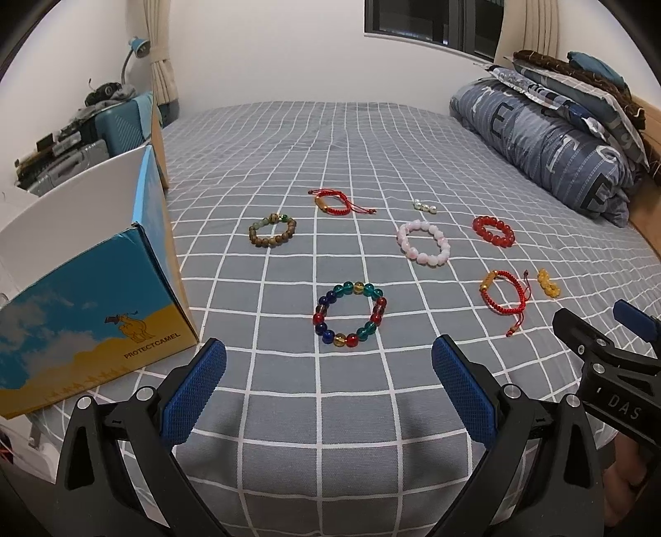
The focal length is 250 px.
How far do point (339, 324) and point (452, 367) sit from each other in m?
0.13

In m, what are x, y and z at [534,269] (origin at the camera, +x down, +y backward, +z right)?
(-0.003, -0.263, 0.281)

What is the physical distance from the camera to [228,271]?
0.812 feet

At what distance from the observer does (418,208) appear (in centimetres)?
35.5

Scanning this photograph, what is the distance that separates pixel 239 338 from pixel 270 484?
0.385ft

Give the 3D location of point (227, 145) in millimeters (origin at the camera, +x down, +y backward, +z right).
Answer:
(-386, -667, -313)

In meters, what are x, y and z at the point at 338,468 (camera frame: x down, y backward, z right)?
(0.117, -0.118, 0.005)

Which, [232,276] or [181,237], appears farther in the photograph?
[181,237]

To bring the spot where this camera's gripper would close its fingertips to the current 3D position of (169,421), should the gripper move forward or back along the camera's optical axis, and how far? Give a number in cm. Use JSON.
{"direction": "back", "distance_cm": 7.6}

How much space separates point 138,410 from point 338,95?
51.15 inches

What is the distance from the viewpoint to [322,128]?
80.3cm

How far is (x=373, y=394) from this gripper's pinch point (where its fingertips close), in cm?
6.3

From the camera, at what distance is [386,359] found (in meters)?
0.18

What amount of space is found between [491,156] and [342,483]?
103.6 cm

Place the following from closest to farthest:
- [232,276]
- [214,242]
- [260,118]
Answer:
[232,276], [214,242], [260,118]

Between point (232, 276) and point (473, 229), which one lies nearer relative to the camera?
point (232, 276)

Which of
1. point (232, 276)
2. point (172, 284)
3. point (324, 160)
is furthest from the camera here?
point (324, 160)

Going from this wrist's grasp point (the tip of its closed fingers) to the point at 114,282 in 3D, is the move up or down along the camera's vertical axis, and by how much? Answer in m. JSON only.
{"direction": "up", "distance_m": 0.028}

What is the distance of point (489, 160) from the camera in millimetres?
694

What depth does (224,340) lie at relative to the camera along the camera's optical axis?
191 millimetres

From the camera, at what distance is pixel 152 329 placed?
148 mm

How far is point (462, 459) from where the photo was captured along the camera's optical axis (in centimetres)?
11.3

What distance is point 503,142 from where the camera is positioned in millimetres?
695

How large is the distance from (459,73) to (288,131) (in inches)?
37.01

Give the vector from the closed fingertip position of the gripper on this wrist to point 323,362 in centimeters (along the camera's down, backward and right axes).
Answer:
(3.3, -4.9, -0.4)

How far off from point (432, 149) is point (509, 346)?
0.70 metres

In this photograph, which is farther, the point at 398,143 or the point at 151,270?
the point at 398,143
